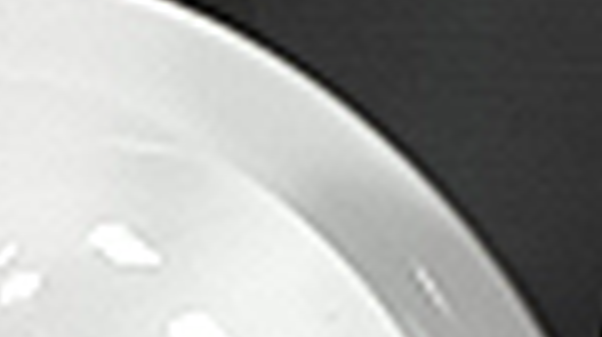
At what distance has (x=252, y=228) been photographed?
0.519ft

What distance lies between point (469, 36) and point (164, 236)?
0.293m

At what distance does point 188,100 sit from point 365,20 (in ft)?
1.044

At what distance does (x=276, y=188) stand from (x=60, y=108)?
4.8cm

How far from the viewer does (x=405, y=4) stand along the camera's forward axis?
429 mm

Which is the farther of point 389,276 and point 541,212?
point 541,212

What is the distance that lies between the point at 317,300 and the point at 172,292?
32 millimetres

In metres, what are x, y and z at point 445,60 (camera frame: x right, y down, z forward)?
(0.084, -0.063, 0.415)

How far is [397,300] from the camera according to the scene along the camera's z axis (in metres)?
0.130

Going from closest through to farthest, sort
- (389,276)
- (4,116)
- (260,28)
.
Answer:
(389,276) → (4,116) → (260,28)

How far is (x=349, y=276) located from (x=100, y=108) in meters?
0.061

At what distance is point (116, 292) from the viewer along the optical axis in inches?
6.45

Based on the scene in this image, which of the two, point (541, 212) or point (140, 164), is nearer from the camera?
point (140, 164)

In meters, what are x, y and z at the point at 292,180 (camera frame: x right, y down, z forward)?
(-0.001, 0.002, 0.133)

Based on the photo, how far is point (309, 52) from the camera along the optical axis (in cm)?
45.4

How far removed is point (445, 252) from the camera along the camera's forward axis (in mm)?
123

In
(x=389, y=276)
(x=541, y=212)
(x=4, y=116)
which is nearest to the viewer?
(x=389, y=276)

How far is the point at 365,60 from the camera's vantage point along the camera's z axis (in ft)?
1.432

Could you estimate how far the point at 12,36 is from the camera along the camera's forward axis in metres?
0.140

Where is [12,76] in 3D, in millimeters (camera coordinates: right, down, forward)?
(-56, -18, 146)

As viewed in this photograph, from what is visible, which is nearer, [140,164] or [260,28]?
[140,164]

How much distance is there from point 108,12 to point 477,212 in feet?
0.976

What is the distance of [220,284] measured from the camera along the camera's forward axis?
0.162 metres
